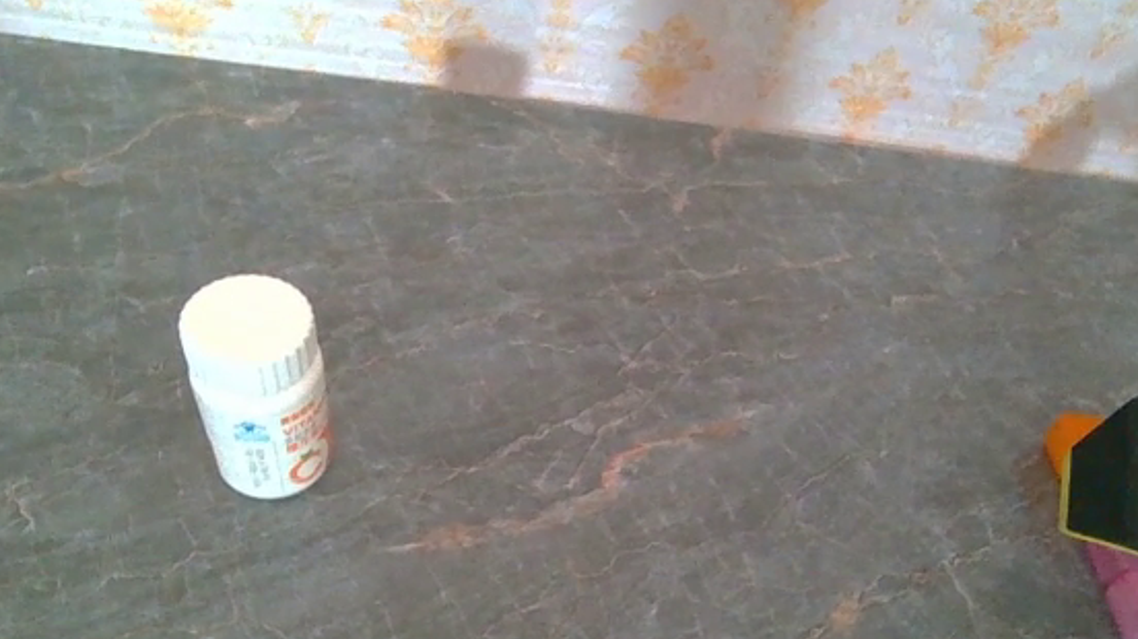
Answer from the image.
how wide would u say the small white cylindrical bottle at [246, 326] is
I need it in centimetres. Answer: Looks like 4.2 centimetres.
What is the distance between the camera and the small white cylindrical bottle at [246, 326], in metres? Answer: It's roughly 0.261 metres from the lens.
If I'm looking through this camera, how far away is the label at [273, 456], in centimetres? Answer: Its depth is about 29.2 centimetres.
